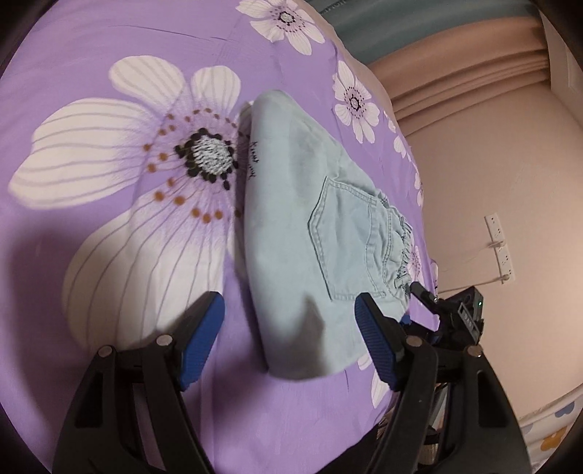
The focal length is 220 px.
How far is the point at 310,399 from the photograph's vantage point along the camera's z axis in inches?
5.32

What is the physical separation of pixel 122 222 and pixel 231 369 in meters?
0.093

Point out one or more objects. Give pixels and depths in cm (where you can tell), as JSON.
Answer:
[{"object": "white power strip", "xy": [501, 248]}, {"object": "elastic waistband", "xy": [402, 251]}, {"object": "back pocket", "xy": [342, 240], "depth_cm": 18.3}]

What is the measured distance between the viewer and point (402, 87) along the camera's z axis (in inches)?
44.65

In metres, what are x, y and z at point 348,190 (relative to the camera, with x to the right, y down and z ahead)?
(0.052, -0.044, 0.199)

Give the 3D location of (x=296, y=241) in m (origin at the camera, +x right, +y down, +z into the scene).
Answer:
(0.002, 0.002, 0.144)

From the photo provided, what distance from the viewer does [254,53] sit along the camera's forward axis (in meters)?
0.244

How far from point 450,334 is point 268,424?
0.888ft

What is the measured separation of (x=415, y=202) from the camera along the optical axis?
2.582 ft

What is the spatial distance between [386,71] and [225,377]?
1.618 metres

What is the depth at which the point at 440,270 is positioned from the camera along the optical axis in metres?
1.095

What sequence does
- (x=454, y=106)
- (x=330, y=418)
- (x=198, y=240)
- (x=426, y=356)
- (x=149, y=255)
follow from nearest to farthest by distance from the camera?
(x=426, y=356) → (x=149, y=255) → (x=198, y=240) → (x=330, y=418) → (x=454, y=106)

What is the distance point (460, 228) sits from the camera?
1073mm

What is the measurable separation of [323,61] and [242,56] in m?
0.287

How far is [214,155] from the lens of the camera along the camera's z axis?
0.462ft

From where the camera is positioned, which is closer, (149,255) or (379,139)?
(149,255)

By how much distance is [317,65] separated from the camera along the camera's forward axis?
0.389 m

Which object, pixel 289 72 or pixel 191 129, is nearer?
pixel 191 129
